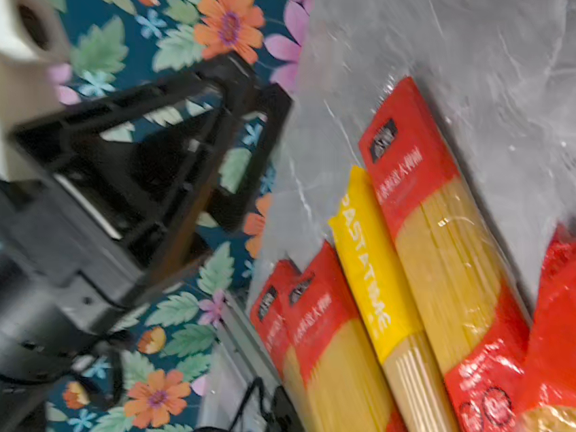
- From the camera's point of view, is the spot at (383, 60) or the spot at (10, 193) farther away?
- The spot at (383, 60)
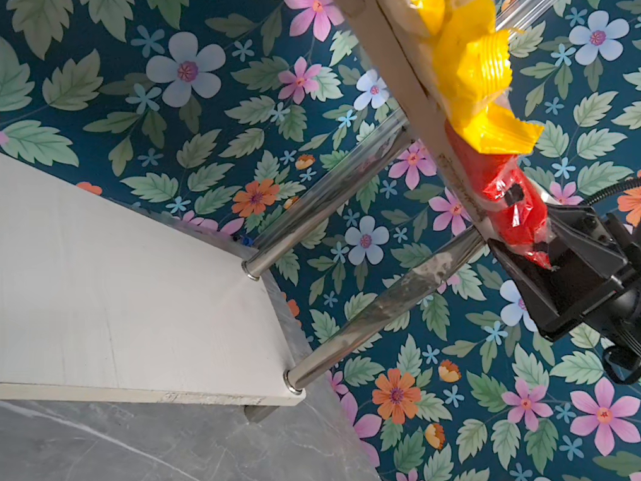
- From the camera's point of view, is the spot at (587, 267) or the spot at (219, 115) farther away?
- The spot at (219, 115)
